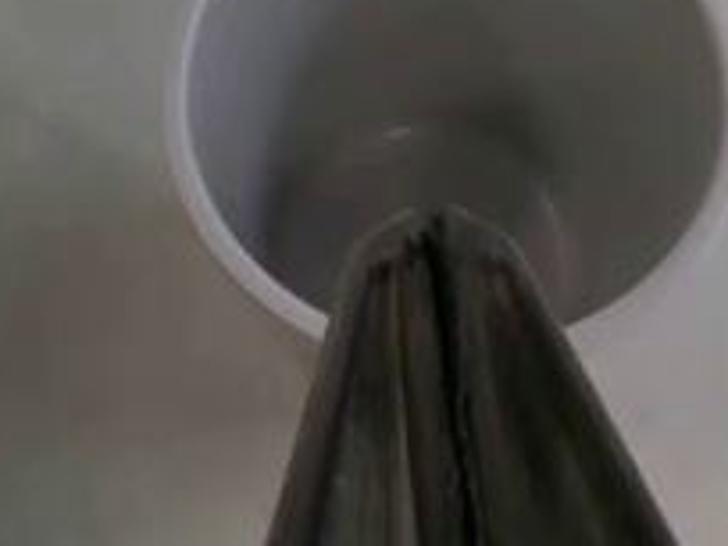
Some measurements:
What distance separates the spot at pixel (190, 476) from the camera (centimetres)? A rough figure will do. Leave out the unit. 68
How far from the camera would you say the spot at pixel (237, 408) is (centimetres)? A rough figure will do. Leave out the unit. 69
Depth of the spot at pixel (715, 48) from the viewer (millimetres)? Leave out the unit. 488
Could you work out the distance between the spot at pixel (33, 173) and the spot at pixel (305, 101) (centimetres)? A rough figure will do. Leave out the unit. 19
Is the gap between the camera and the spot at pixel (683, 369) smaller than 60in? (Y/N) Y
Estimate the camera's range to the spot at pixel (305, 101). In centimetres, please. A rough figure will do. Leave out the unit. 66
